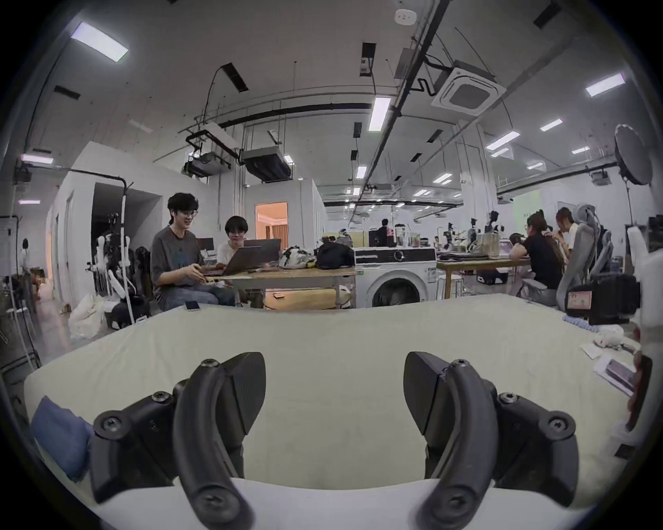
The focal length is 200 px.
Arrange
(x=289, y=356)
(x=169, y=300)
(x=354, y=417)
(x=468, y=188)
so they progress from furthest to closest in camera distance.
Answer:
(x=468, y=188) > (x=169, y=300) > (x=289, y=356) > (x=354, y=417)

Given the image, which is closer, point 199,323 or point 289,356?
point 289,356

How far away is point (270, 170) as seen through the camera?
502.4 centimetres

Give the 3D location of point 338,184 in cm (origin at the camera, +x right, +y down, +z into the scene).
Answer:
(29.4, -356.4, 811.5)

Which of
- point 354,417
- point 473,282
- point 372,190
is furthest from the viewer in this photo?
point 372,190

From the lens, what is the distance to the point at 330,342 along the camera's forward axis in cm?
60.5

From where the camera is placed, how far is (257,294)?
1581mm

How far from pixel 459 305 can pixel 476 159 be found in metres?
6.827

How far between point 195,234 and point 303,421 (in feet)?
18.643

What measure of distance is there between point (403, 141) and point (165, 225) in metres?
8.532

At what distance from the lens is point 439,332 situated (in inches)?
23.83

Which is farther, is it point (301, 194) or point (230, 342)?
point (301, 194)

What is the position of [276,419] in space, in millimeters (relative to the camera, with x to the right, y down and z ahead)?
(-100, 277, 274)

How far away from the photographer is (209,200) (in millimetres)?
5074

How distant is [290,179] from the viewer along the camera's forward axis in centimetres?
604.2

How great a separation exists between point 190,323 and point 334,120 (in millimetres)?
6924

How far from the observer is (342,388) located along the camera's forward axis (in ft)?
1.228

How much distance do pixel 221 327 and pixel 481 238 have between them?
74.33 inches

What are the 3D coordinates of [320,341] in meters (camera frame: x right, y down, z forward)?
(-0.037, 0.248, 0.613)

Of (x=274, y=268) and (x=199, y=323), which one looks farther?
(x=274, y=268)

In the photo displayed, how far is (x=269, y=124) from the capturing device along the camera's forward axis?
202.83 inches

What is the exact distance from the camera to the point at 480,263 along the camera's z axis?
1201mm

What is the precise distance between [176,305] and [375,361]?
1.270 m
